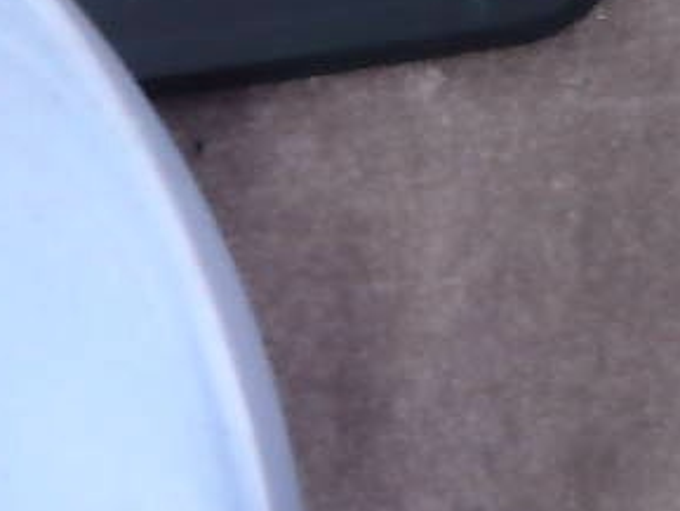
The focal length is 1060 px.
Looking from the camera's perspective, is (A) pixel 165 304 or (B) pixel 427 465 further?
(B) pixel 427 465

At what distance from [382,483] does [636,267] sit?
6.8 centimetres

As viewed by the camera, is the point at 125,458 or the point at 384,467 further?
the point at 384,467

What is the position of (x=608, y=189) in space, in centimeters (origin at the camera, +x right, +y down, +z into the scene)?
(5.4, -1.3, 21.9)

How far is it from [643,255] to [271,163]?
0.088 metres

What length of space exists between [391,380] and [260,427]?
134 millimetres

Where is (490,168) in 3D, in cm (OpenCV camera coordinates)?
(3.2, -1.8, 23.0)

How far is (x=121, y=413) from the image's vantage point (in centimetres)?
14.0

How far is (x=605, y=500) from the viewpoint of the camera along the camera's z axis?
0.204 meters

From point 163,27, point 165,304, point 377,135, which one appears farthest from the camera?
point 163,27

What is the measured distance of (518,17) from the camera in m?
0.228

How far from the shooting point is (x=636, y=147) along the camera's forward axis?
8.64 inches

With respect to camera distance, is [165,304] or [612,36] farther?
[612,36]

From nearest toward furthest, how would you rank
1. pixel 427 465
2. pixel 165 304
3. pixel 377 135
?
pixel 165 304
pixel 427 465
pixel 377 135

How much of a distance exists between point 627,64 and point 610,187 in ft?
0.085

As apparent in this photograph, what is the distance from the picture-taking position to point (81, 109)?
0.134 meters

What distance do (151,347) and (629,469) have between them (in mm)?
110

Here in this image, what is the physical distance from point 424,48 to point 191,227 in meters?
0.151

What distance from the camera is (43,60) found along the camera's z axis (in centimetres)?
13.6

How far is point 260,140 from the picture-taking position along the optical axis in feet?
0.836

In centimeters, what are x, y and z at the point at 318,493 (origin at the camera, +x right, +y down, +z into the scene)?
(-0.5, 5.1, 22.7)

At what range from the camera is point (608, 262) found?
0.708 feet

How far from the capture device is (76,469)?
0.148 meters
